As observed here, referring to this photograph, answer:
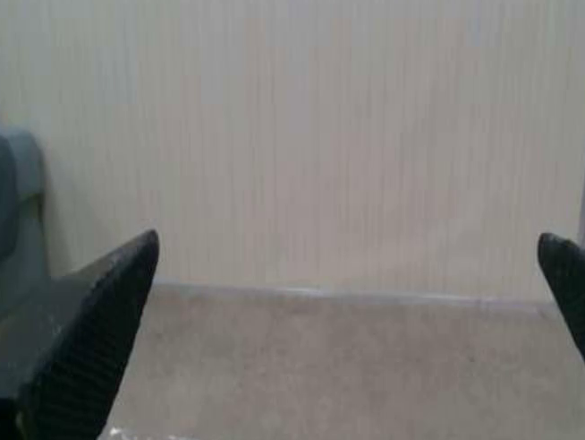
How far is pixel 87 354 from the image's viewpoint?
3.48 inches

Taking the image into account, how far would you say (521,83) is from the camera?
0.854 m

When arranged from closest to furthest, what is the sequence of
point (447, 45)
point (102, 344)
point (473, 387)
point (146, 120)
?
1. point (102, 344)
2. point (473, 387)
3. point (447, 45)
4. point (146, 120)

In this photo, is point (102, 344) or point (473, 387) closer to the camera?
point (102, 344)

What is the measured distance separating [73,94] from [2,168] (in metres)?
0.189

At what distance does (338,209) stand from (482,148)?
322mm

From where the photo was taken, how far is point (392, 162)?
0.934m

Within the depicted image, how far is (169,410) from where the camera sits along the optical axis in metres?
0.701

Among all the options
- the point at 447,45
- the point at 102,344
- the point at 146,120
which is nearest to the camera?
the point at 102,344

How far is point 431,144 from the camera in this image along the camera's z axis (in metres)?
0.912

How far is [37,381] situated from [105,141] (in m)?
1.033

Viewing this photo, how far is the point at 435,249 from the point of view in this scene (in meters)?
0.965

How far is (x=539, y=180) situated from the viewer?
2.931 feet

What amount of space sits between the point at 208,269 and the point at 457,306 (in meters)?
0.586

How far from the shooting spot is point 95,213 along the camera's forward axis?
1.065 m

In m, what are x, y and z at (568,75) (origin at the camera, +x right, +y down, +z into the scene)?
(0.549, -0.215, 0.835)

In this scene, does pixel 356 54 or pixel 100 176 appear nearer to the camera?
pixel 356 54

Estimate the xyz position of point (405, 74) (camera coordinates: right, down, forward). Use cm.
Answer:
(23.4, -22.5, 88.7)

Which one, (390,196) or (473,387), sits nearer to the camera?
(473,387)

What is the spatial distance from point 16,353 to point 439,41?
902 millimetres

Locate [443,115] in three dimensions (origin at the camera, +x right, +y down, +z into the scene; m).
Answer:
(0.316, -0.165, 0.894)

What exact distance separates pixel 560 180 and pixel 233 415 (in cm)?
74.9

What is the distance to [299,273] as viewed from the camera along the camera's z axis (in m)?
1.026
